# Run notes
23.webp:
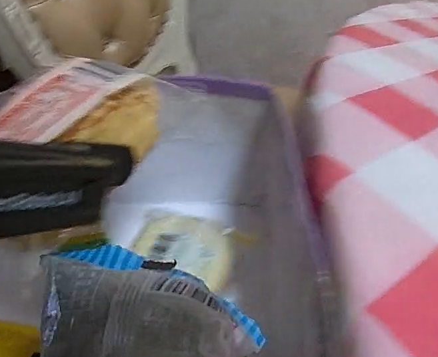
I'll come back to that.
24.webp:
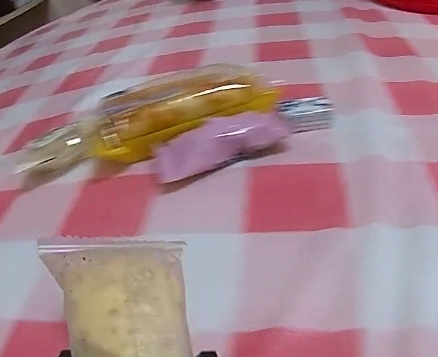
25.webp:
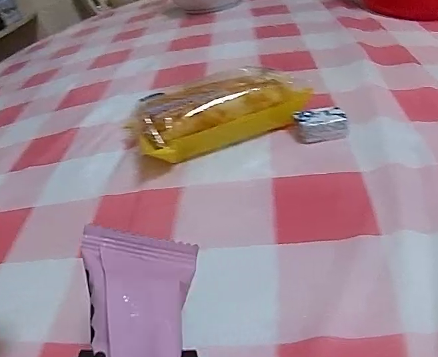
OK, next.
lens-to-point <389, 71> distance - 34.7 cm.
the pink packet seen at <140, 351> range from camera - 10.5 cm.
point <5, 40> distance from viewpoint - 106.8 cm.
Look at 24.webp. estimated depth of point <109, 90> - 38.5 cm.
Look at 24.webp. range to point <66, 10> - 123.3 cm.
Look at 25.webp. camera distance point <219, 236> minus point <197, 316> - 3.8 cm.
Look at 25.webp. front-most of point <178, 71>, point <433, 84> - Point <433, 84>.
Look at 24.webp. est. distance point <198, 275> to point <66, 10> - 130.8 cm.
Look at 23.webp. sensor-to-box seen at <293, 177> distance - 20.8 cm.
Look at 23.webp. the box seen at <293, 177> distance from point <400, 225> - 6.1 cm.
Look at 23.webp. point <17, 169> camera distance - 8.7 cm.
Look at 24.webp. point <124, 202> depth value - 23.7 cm.
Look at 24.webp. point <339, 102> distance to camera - 29.1 cm.
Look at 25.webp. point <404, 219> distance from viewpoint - 19.8 cm.
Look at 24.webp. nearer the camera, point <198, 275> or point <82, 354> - Point <82, 354>.
